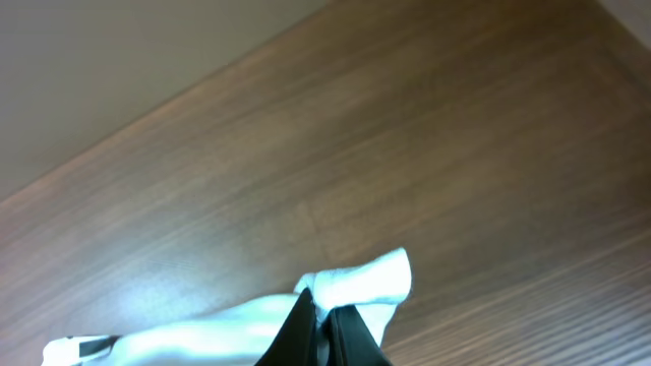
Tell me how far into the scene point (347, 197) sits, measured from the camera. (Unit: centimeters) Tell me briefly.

From the lens, point (347, 197) is about 46.7 centimeters away.

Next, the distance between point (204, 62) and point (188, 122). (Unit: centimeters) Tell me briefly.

Measured point to point, point (204, 62) and point (188, 122) are 10.4 centimeters apart.

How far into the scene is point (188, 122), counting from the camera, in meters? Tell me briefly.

Along the camera's viewing axis, point (188, 122) is 0.566 meters out.

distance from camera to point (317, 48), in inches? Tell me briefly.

Seen from the camera, point (317, 48) lies at a depth of 21.4 inches.

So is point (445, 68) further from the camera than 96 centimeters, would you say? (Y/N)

N

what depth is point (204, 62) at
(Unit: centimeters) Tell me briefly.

Relative to the camera, point (204, 62) sits at a depth of 54.9 centimeters.

